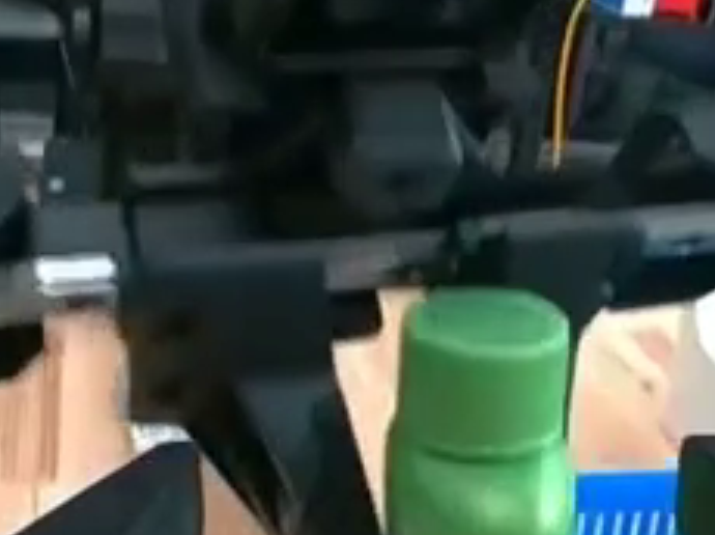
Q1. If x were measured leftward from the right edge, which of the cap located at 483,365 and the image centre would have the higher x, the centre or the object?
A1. the centre

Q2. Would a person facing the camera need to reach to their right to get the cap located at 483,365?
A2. no

